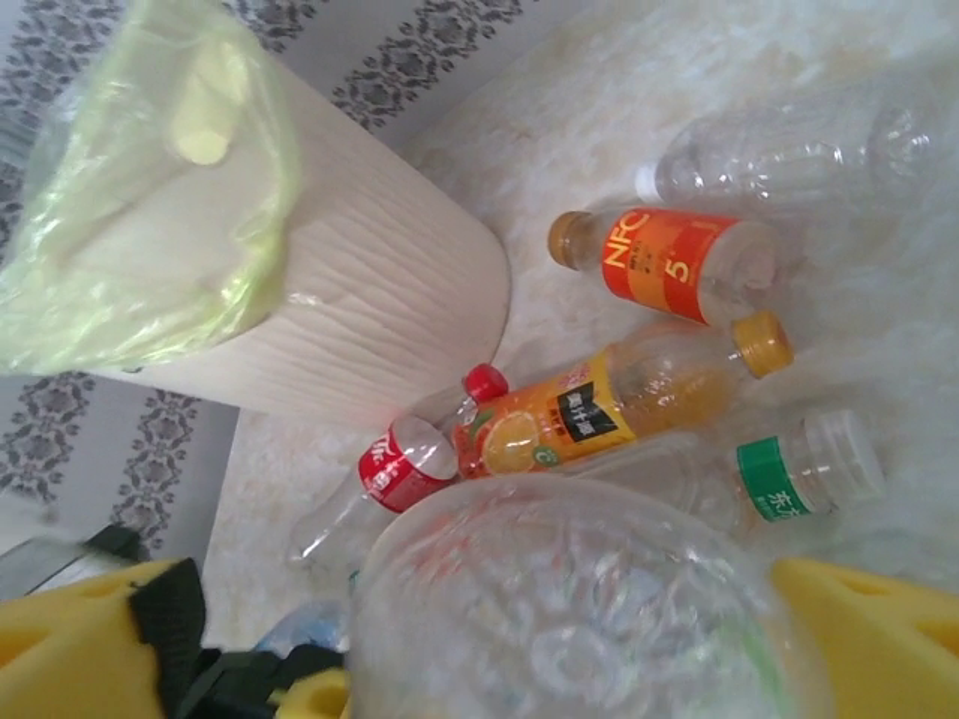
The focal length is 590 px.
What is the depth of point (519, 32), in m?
0.576
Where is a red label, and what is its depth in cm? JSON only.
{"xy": [394, 483], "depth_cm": 42.7}
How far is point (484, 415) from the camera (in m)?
0.374
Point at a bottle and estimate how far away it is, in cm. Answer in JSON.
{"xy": [705, 268], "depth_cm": 29.3}
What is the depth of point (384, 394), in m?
0.436
